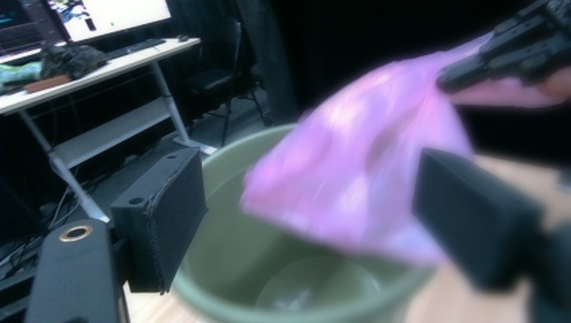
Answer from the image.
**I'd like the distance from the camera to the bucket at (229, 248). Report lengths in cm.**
28.9 centimeters

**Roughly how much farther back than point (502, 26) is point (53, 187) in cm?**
141.4 centimeters

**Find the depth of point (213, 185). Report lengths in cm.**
29.1 centimeters

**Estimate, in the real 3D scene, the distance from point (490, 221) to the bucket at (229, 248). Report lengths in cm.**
25.5 centimeters

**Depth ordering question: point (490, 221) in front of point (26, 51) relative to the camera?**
yes

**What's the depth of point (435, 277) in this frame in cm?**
35.6 centimeters

